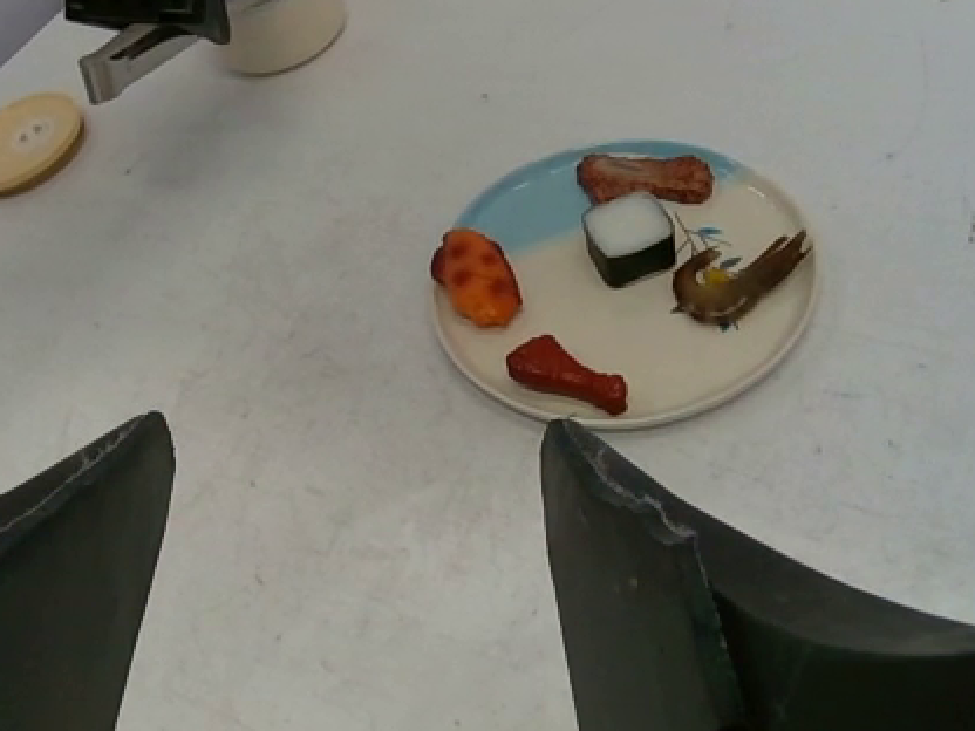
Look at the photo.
Gripper needs to line up with the food located at [540, 366]. Right or left?
A: right
B: left
A
Estimate from the photo: is the plate located at [680, 366] within 86 cm of the gripper's fingertips in a straight line?
A: Yes
B: No
A
